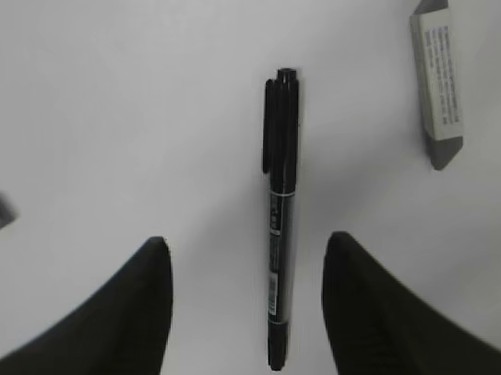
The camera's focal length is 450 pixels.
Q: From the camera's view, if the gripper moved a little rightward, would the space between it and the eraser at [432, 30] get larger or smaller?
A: smaller
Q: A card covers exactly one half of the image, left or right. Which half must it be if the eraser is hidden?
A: right
